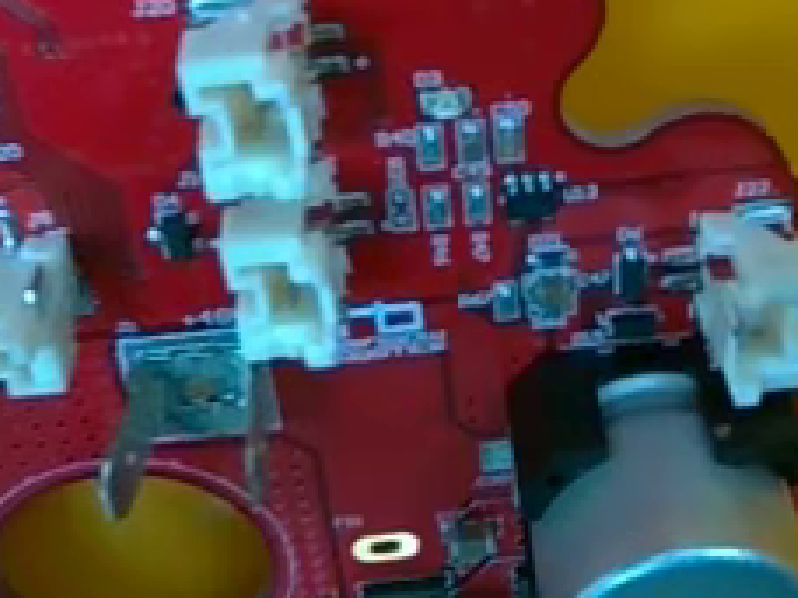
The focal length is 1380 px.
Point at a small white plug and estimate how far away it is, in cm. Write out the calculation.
Pixel: (761, 302)
Endpoints: (753, 404), (760, 226)
Apparent span = √((760 − 753)² + (404 − 226)²) = 178 px
Real span ≈ 1.0 cm
Distance from the camera = focal length × real span ÷ apparent span = 1380 × 1.0 ÷ 178 = 7.8 cm
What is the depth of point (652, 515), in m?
0.077
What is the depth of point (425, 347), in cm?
8.5
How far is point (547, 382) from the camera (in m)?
0.085
